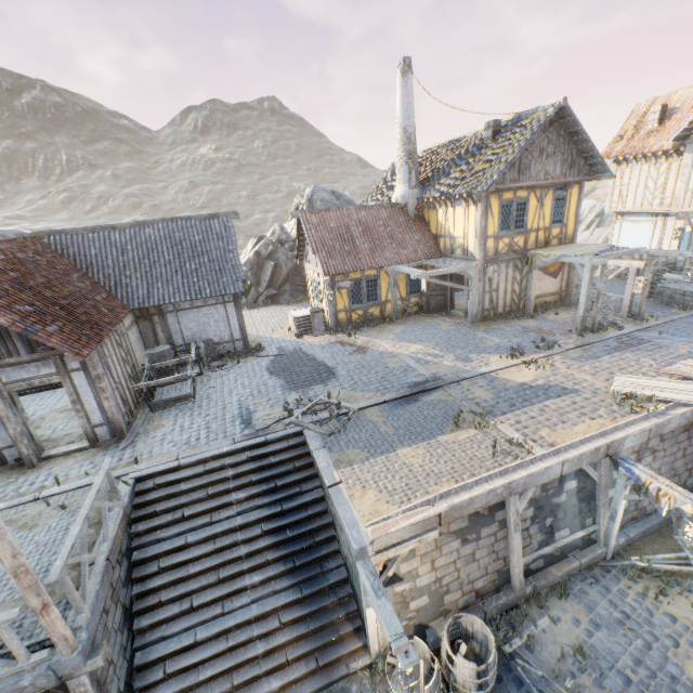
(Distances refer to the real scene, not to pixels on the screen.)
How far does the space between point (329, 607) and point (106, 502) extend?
5297 millimetres

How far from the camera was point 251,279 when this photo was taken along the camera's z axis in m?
24.6

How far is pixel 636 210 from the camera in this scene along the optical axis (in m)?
20.0

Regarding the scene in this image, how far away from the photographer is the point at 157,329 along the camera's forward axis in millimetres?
14602

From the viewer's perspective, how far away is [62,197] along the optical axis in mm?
64688

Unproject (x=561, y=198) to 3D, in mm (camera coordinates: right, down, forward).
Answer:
(10012, -6885, 16141)

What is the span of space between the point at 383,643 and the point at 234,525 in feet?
13.4

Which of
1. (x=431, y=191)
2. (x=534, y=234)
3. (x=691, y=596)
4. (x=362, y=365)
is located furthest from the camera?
(x=431, y=191)

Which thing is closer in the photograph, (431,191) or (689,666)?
(689,666)

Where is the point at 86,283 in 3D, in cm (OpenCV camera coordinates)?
(-944, -230, 1256)

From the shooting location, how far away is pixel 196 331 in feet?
49.7

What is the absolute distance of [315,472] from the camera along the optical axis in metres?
9.30

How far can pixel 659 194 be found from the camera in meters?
18.7

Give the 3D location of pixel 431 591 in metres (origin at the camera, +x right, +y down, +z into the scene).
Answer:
(1.82, 5.26, 7.43)

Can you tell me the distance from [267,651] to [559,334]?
576 inches

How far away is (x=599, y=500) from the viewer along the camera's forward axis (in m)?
8.63

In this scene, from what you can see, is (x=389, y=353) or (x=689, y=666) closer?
(x=689, y=666)

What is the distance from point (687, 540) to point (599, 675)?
322 centimetres

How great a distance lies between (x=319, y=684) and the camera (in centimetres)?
700

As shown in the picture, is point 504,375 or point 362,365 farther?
point 362,365

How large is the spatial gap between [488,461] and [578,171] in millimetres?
14916

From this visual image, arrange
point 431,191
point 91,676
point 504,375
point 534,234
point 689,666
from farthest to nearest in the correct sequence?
1. point 431,191
2. point 534,234
3. point 504,375
4. point 689,666
5. point 91,676

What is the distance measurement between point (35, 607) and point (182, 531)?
3.66 m
